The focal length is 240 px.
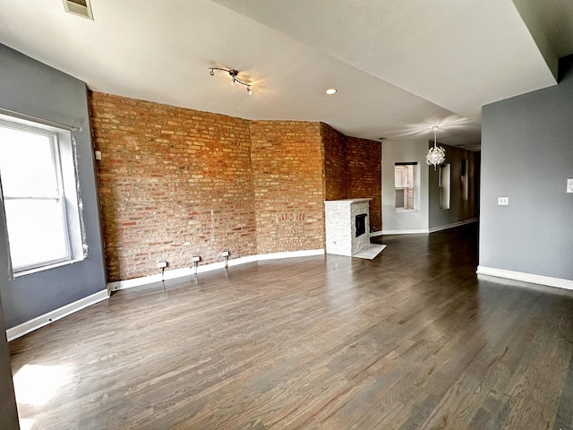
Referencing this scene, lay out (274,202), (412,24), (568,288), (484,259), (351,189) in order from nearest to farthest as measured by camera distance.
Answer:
(412,24), (568,288), (484,259), (274,202), (351,189)

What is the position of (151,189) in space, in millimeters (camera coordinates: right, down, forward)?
(-2210, -419, 3949)

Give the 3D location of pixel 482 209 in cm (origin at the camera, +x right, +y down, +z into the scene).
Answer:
(311, -9, 383)

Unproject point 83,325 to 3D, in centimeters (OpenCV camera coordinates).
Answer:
(-224, 122, 265)

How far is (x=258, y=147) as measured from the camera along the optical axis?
5.11 m

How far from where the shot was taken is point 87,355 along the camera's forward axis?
6.95 ft

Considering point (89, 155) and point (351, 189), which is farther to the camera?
point (351, 189)

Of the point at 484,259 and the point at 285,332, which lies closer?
the point at 285,332

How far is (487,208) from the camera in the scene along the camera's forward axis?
374 cm

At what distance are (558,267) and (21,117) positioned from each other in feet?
21.8

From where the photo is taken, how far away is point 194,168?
14.3ft

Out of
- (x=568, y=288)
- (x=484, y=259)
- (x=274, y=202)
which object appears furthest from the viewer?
(x=274, y=202)

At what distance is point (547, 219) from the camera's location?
10.5ft

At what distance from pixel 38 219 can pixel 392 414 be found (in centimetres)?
403

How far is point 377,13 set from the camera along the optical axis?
1734 mm

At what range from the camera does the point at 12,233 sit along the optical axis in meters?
2.61

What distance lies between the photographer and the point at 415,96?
153 inches

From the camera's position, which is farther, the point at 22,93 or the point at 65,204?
the point at 65,204

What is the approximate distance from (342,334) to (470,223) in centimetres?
979

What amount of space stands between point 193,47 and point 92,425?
10.4 feet

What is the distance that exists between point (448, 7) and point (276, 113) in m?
3.29

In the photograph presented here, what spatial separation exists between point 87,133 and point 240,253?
3.11 meters

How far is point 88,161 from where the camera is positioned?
3303mm
